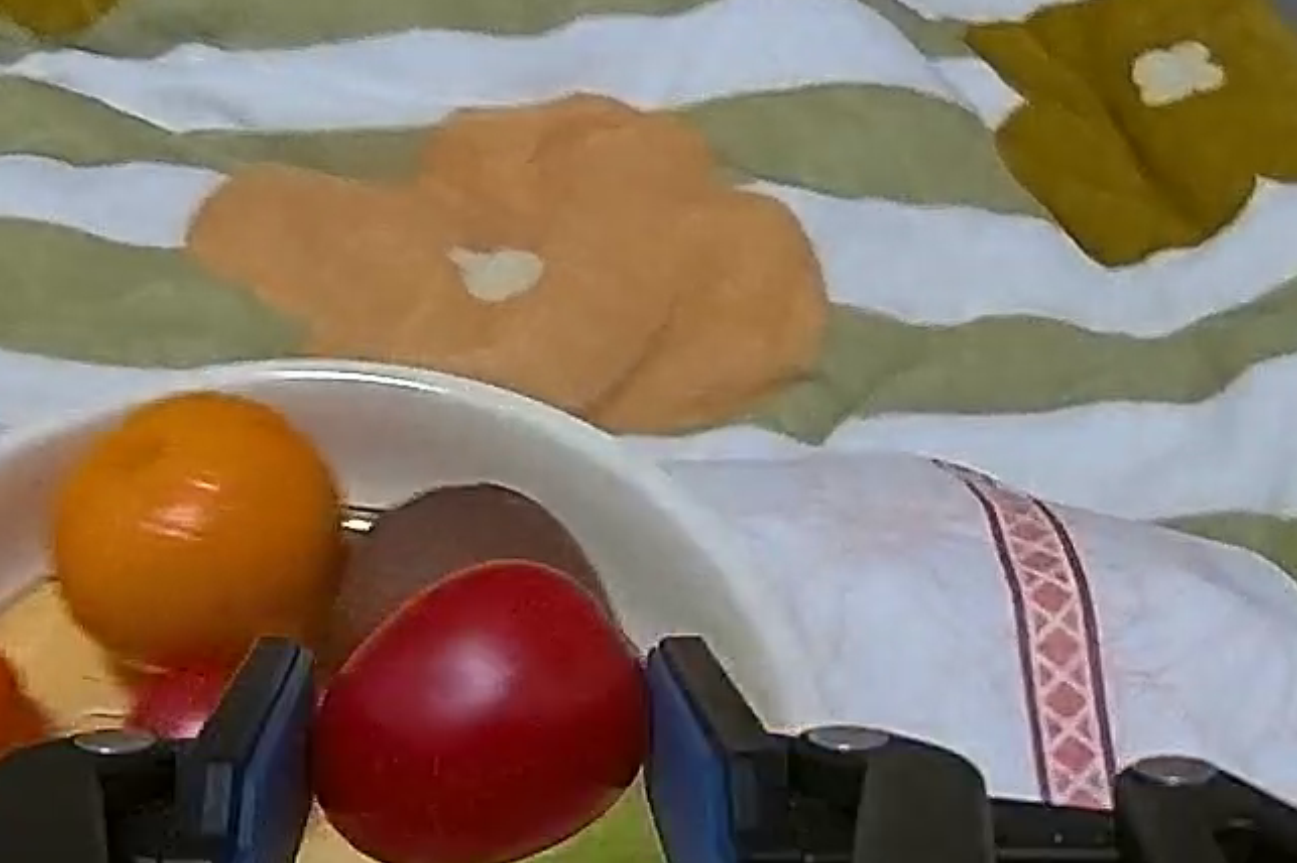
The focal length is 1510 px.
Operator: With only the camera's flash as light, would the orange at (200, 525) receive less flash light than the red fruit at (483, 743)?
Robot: Yes.
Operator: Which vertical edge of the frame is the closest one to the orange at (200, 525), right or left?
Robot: Left.
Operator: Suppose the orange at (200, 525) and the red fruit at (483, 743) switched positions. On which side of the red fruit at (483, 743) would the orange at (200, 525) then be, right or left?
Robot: Right.
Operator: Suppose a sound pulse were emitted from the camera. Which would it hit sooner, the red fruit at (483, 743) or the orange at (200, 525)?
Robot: The red fruit.
